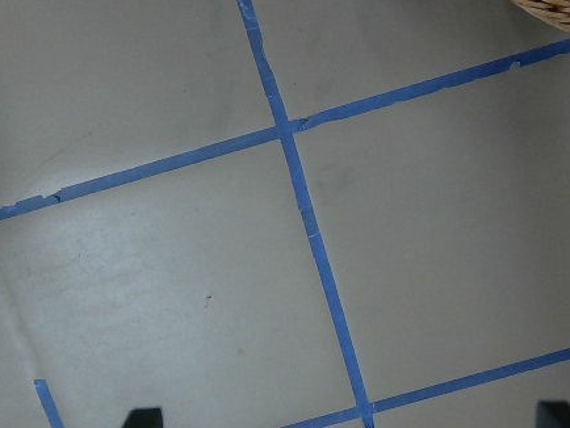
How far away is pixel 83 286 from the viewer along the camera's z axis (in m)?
0.482

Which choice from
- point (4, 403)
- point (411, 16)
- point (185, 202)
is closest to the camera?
point (411, 16)

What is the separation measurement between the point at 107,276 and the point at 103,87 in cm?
14.5

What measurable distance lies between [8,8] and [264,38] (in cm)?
18.3

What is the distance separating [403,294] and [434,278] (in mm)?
27

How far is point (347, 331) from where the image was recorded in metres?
0.488

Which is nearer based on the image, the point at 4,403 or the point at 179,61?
the point at 179,61

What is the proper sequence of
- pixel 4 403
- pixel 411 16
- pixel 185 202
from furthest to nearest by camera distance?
pixel 4 403
pixel 185 202
pixel 411 16

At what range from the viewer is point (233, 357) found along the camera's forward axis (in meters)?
0.494

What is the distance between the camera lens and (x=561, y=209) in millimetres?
464

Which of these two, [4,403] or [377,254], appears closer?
[377,254]

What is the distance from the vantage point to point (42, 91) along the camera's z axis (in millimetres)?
448

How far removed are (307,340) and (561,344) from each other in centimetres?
20.4

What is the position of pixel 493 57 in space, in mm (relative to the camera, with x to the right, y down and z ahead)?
(152, -115, 439)

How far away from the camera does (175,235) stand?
47.1cm

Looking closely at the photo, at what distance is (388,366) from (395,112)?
204 millimetres

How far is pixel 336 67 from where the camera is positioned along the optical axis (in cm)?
44.2

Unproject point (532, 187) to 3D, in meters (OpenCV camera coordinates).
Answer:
(0.189, -0.021, 0.461)

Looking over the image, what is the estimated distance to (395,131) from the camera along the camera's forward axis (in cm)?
45.2

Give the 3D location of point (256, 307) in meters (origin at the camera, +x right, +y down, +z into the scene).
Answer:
(-0.022, 0.074, 0.484)

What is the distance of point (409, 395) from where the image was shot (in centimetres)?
50.1

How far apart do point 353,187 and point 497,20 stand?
15.9cm

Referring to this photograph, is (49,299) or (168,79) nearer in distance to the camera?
(168,79)
